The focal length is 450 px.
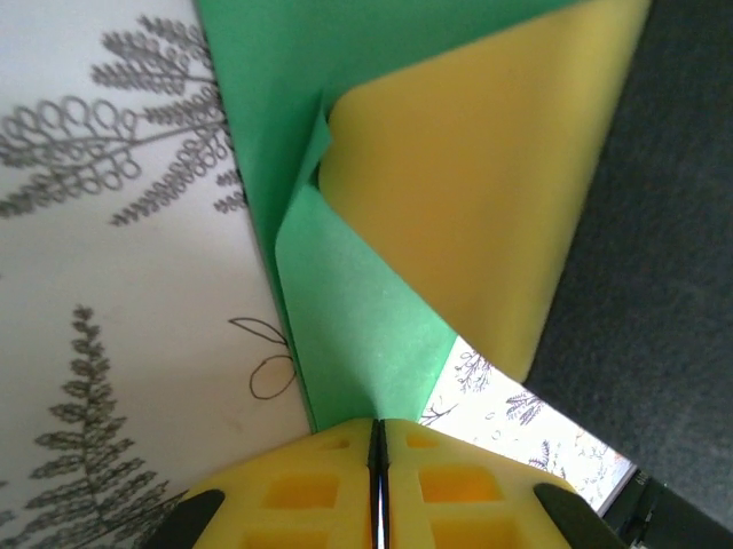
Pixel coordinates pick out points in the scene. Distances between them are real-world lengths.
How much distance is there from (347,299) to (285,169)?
2.5 cm

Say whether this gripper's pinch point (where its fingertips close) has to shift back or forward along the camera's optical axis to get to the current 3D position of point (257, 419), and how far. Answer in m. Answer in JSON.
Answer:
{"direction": "back", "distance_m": 0.021}

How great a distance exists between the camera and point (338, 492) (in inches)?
2.52

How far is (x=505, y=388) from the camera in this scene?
5.34 inches

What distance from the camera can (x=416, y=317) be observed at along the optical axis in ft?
0.292

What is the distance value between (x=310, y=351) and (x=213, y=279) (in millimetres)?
22

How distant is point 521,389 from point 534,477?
8.4cm

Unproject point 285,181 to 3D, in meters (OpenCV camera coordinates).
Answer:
(-0.012, -0.013, 0.063)

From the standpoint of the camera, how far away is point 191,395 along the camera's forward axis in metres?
0.064

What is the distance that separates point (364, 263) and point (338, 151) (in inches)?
0.85

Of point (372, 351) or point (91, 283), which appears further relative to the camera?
point (372, 351)

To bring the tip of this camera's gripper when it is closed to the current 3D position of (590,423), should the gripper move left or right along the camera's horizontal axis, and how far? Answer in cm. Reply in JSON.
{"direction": "right", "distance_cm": 2.0}

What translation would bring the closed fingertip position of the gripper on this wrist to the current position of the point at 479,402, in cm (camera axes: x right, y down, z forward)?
(2.9, 0.2, 3.3)

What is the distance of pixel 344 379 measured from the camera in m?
0.082

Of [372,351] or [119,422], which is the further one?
[372,351]

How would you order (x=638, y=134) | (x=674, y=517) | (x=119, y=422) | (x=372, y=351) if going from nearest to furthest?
1. (x=638, y=134)
2. (x=119, y=422)
3. (x=372, y=351)
4. (x=674, y=517)

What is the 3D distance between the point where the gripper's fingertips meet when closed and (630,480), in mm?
343

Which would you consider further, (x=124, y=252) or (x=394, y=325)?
(x=394, y=325)

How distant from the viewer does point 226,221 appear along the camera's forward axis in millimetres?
60

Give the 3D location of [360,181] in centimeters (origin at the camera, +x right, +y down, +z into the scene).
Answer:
(-0.1, -1.2, 5.8)

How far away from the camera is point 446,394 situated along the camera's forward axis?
11.2cm

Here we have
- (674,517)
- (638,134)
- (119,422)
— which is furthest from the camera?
(674,517)

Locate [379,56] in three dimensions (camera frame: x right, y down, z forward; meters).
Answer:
(0.001, -0.032, 0.065)

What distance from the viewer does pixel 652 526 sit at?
340 millimetres

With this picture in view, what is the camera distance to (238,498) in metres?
0.061

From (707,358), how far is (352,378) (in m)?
0.056
